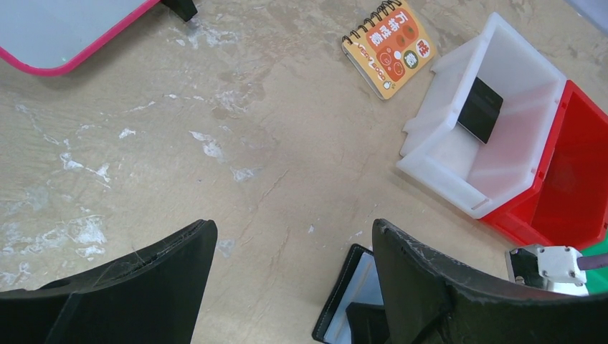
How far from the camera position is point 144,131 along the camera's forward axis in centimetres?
27.2

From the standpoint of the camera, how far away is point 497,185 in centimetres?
33.3

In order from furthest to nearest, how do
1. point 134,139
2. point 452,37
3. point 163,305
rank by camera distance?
point 452,37 → point 134,139 → point 163,305

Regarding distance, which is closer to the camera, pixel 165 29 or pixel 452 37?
pixel 165 29

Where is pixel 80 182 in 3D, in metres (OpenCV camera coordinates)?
(-0.190, 0.006, 0.254)

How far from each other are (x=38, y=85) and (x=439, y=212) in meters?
0.412

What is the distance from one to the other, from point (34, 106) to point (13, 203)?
0.259ft

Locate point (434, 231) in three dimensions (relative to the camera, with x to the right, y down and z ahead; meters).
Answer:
(0.148, 0.067, 0.362)

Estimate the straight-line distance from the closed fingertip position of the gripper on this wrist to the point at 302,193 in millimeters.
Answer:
166

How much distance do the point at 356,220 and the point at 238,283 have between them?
0.446 ft

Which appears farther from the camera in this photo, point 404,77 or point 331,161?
point 404,77

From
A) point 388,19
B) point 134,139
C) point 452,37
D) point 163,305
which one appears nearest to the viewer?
point 163,305

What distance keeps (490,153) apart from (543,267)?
8.31 inches

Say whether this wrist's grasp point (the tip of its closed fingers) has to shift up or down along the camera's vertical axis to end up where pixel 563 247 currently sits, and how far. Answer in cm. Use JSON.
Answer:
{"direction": "down", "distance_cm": 1.9}

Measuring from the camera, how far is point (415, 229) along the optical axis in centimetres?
35.4

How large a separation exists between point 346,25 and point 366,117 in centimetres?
10.7

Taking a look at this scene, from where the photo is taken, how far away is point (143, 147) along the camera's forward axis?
10.67 inches

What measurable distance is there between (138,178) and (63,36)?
0.119 metres

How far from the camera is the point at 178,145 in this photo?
281 millimetres

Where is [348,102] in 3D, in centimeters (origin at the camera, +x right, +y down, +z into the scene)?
(4.4, -8.0, 34.0)

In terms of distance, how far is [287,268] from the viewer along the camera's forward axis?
0.994 feet

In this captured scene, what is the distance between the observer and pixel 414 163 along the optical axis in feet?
1.034

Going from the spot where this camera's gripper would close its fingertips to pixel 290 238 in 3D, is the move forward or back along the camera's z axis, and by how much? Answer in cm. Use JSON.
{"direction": "forward", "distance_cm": 15.8}

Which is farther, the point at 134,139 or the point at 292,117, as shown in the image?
the point at 292,117

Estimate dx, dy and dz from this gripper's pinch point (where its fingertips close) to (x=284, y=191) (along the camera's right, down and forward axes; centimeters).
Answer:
(-1.7, -0.8, 16.1)

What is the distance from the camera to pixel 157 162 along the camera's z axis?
274 mm

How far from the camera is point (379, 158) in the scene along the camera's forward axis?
34.7 centimetres
